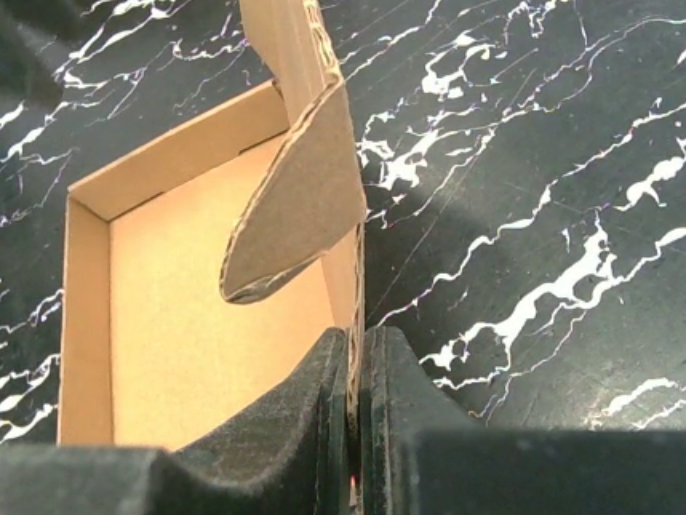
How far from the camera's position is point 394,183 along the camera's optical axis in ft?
1.010

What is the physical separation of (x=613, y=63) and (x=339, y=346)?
0.761 feet

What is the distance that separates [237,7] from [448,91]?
0.557 feet

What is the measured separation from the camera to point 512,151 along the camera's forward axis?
0.290 metres

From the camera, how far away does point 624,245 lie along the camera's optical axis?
0.252 m

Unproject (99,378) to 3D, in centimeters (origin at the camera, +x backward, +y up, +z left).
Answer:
(-30.8, -5.8, 11.5)

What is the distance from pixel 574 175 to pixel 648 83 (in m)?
0.056

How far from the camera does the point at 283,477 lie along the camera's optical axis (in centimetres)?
6.6

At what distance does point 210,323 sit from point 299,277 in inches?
1.94

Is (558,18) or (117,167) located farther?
(117,167)

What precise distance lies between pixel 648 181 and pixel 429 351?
11.8 cm

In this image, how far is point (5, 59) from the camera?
0.245 meters

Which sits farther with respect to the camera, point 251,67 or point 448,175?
point 251,67

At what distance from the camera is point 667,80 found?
10.80 inches

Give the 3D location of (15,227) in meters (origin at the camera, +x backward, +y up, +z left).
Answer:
(-0.400, 0.018, 0.200)

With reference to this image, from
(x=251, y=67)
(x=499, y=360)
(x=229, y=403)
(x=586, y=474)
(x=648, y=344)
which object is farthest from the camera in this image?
(x=251, y=67)

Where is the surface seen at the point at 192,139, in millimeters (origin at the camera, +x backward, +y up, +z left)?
(-334, 61, 77)

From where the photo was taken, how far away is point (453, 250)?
0.281 meters

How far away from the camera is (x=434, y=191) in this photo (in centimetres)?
29.7

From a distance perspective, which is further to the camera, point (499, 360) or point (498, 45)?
point (498, 45)

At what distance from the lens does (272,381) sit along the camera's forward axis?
280 mm

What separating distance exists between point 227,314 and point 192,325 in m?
0.019

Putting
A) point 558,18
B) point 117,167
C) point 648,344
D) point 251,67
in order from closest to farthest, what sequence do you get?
1. point 648,344
2. point 558,18
3. point 117,167
4. point 251,67
